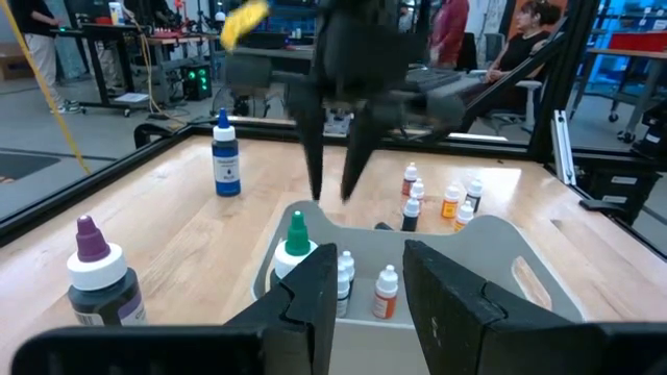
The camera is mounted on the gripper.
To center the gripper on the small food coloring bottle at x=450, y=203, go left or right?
right
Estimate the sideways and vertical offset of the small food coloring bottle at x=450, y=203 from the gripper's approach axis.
13.6 cm to the right and 10.9 cm down
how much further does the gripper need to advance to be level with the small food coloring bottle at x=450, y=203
about 30.8 cm
